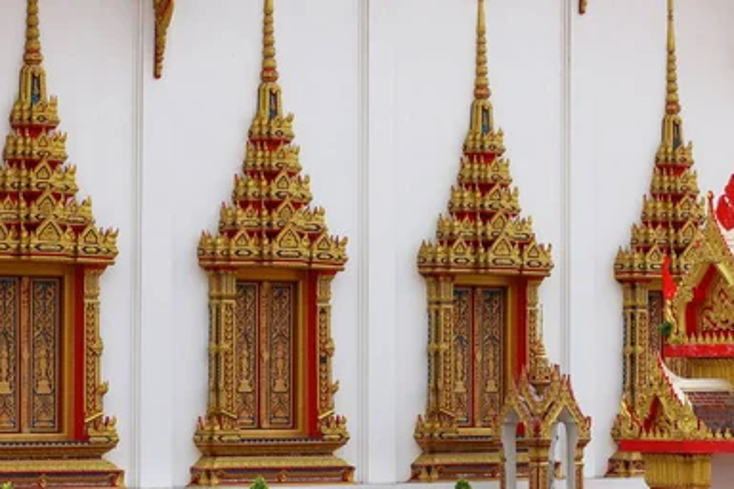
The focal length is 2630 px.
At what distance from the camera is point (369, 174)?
22180 millimetres

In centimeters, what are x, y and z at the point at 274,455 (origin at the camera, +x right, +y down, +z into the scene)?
(-76, 172, 2148)

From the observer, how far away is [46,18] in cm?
2055

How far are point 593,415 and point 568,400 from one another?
6.28ft

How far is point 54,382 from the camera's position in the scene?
2049 centimetres

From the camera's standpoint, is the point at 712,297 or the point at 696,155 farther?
the point at 696,155

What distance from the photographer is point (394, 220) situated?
73.3 ft

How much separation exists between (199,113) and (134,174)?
2.66ft

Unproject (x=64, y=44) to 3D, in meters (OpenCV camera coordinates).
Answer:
(-2.36, -1.56, 20.65)

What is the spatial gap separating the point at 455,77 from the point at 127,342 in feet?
13.1

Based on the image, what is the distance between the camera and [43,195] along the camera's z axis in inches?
798

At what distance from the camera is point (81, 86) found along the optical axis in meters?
20.7

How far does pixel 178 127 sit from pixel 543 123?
371cm

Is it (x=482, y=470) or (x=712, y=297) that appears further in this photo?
(x=482, y=470)

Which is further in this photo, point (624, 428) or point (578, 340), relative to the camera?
point (578, 340)

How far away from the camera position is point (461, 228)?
22.5 m

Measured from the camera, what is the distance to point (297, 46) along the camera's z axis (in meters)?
21.9

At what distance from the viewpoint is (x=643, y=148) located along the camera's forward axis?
23.9m

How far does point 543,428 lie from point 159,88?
164 inches

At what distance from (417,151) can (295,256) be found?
1.76 meters

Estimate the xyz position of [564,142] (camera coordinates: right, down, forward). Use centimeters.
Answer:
(176, -91, 2338)
